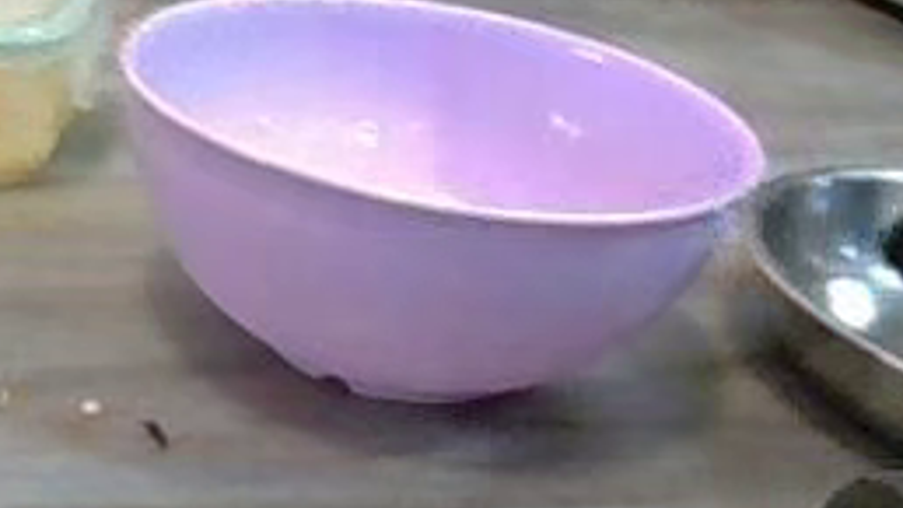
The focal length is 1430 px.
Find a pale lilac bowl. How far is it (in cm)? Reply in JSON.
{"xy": [400, 204], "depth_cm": 26.1}
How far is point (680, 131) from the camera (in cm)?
34.6
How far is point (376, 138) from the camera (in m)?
0.381
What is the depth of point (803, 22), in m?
0.704
